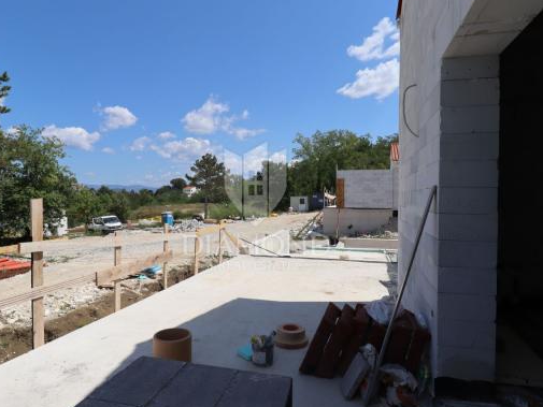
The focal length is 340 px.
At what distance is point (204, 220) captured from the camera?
28.7 metres

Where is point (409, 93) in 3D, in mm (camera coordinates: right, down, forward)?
(1489, -1187, 3809)

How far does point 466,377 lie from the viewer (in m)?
2.43

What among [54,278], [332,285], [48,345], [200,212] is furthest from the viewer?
[200,212]

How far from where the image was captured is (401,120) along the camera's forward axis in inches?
173

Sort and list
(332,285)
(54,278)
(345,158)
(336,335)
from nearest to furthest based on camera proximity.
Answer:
(336,335), (54,278), (332,285), (345,158)

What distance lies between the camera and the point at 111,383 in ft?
6.08

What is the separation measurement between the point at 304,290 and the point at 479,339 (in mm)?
3732

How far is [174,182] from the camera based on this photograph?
6752 centimetres

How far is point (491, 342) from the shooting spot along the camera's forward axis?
2.39m

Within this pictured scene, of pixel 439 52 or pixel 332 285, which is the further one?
pixel 332 285

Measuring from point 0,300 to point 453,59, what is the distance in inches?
186

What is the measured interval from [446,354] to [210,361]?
81.0 inches

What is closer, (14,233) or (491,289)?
(491,289)

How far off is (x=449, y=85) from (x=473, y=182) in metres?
0.69

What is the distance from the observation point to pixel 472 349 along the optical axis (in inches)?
94.6

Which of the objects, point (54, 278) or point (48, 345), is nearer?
point (48, 345)

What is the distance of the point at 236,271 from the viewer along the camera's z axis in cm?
759

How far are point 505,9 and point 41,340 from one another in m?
5.19

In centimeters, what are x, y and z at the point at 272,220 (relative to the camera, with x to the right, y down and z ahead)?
(5, 135, 2630)

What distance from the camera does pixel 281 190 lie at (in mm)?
26901

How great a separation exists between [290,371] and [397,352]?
96 cm

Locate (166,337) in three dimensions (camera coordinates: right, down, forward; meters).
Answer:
(-1.00, 1.28, 3.19)
